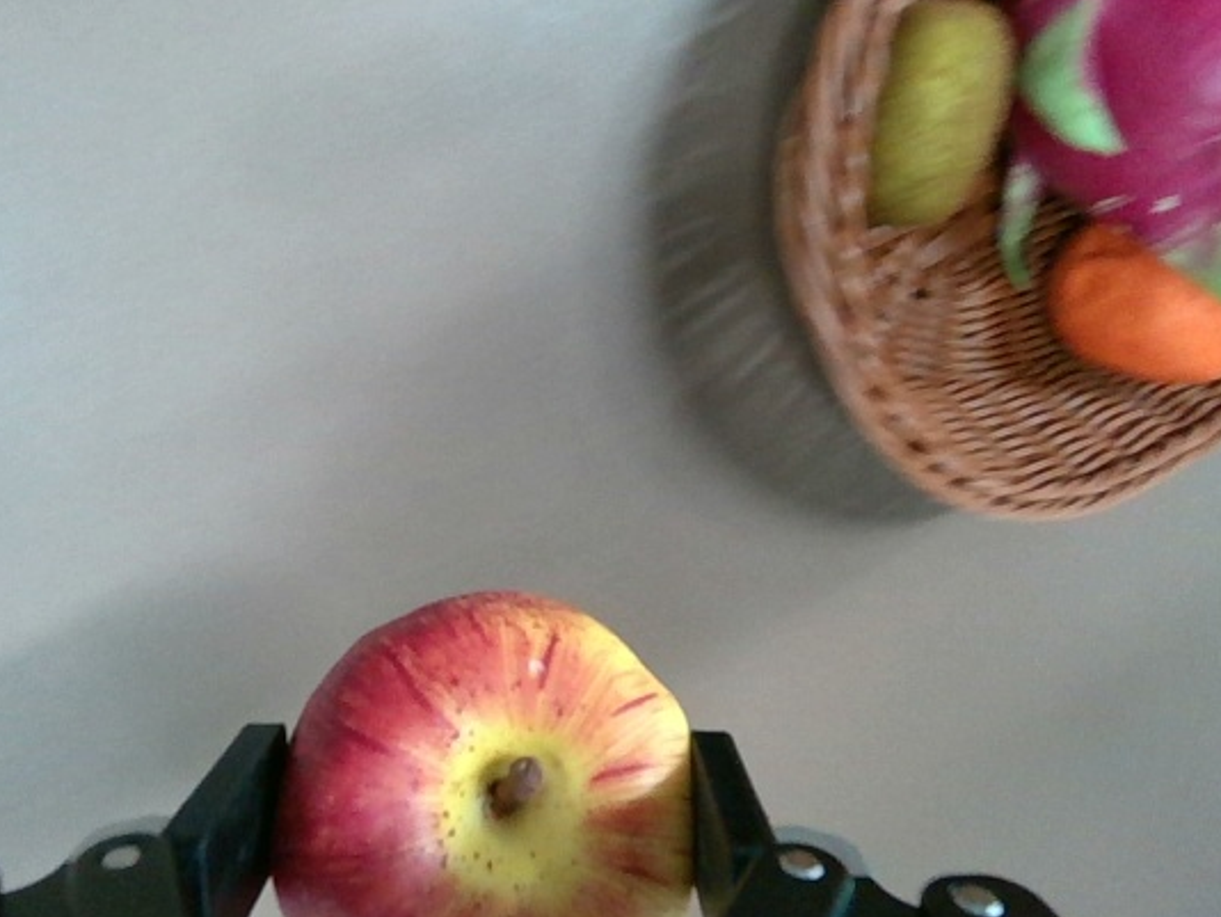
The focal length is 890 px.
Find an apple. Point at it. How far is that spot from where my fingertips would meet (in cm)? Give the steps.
Where the fingertips would meet: pixel (486, 797), depth ≈ 16.4 cm
Apple: pixel (485, 817), depth ≈ 13.0 cm
Forward = object depth - fingertip depth = 13.0 - 16.4 = -3.4 cm
Right of the fingertips ≈ 0.2 cm
Down from the fingertips ≈ -1.0 cm
Total distance = √(forward² + right² + down²) = √((-3.4)² + 0.2² + (-1.0)²) = 3.5 cm
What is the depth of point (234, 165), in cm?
26.6
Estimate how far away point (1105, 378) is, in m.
0.357
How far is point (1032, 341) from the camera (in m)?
0.360
